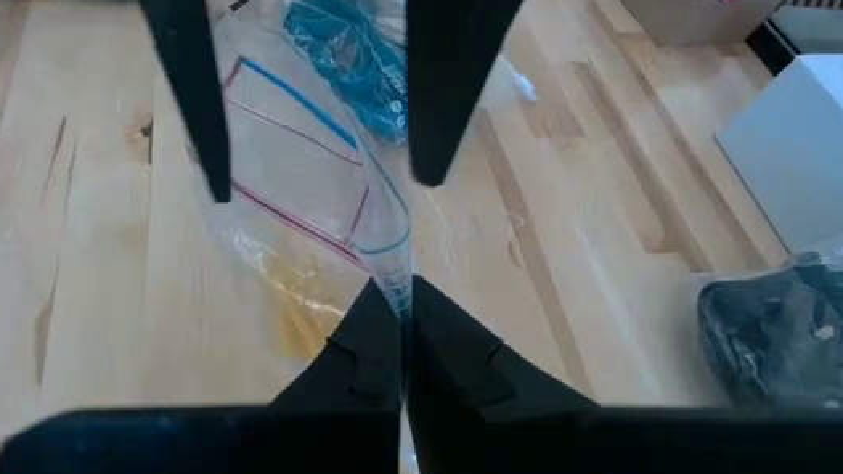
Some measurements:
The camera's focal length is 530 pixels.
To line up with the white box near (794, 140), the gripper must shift right.
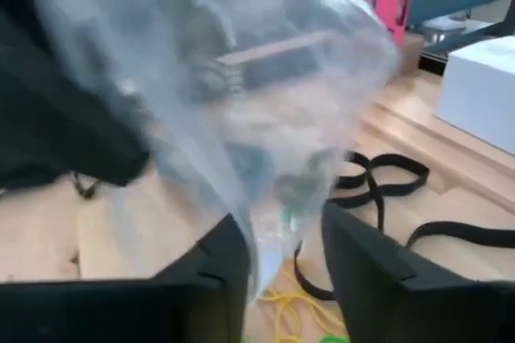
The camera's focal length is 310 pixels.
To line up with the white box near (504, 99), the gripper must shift right.
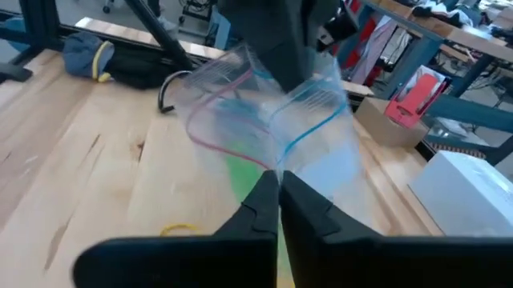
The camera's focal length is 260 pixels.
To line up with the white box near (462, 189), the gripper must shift right.
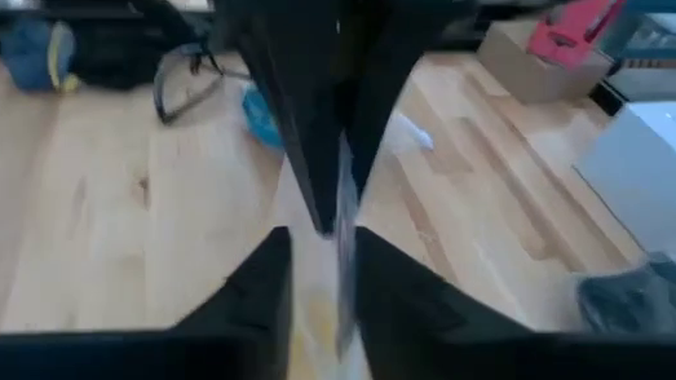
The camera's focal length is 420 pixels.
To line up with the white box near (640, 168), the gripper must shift right.
